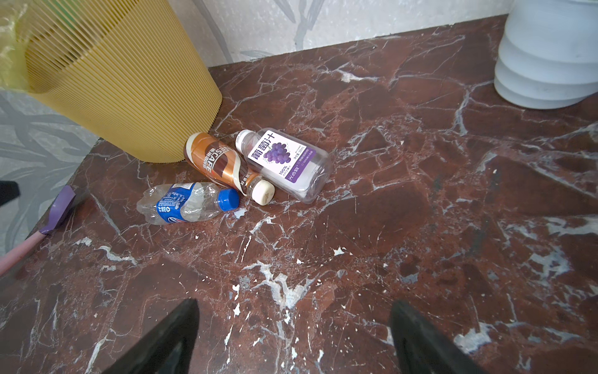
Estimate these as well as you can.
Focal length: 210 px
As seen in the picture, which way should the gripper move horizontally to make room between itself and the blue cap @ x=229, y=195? Right
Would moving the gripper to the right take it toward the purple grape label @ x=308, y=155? Yep
